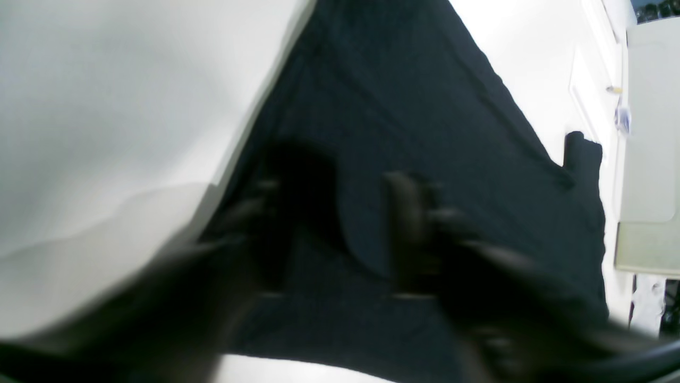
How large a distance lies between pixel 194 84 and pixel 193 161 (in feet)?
0.127

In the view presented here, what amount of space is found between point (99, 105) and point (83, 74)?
0.045ft

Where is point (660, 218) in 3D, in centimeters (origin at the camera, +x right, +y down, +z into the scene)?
(66.7, 5.0, 59.9)

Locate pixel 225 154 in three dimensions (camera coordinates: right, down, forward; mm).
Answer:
(-64, -21, 153)

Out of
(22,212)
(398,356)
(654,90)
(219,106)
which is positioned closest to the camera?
(22,212)

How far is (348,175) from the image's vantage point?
0.666 ft

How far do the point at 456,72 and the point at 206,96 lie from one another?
23.9 centimetres

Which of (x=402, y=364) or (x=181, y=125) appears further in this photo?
(x=402, y=364)

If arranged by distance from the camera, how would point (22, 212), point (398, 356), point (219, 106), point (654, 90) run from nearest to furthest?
point (22, 212) → point (219, 106) → point (398, 356) → point (654, 90)

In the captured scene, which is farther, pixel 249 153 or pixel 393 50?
pixel 393 50

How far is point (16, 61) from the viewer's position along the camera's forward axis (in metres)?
0.108

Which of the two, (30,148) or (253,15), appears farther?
(253,15)

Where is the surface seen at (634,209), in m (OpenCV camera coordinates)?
(0.643, 0.034, 0.633)

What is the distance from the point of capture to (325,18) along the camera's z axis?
0.638 feet

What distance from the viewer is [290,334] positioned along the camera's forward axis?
0.174 m

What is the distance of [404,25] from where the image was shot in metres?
0.245

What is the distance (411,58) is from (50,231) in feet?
0.850

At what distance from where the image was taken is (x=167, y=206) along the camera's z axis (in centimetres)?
13.6

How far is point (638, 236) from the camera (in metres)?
0.612

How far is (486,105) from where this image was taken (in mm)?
315

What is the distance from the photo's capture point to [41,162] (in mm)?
111

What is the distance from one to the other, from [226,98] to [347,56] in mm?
96

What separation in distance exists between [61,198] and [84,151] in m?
0.021
